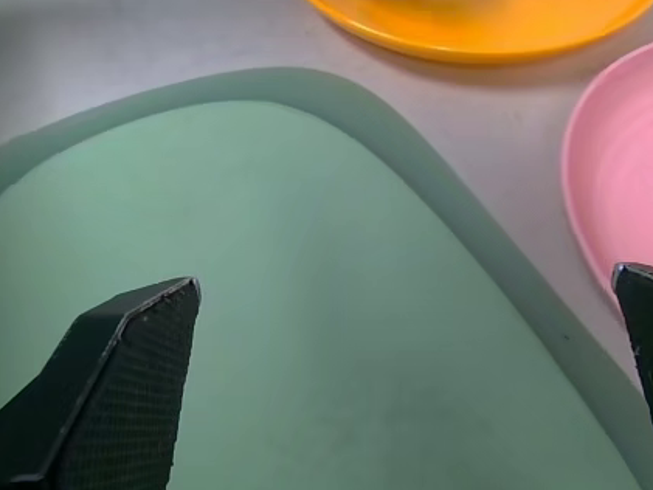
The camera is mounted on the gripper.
The camera is separated from the spot at pixel (x=481, y=8) by 11 inches.
The camera is separated from the spot at pixel (x=264, y=205) by 9 inches.
The camera is separated from the spot at pixel (x=157, y=397) by 3 inches.
The camera is separated from the spot at pixel (x=346, y=236) by 8 inches.
The camera is separated from the spot at pixel (x=27, y=152) by 10 inches.
The camera is separated from the spot at pixel (x=373, y=166) by 9 inches.
The spot at pixel (x=264, y=205) lies at a distance from the spot at pixel (x=27, y=152) of about 4 inches.
The spot at pixel (x=79, y=323) appears at a camera distance of 3 inches.
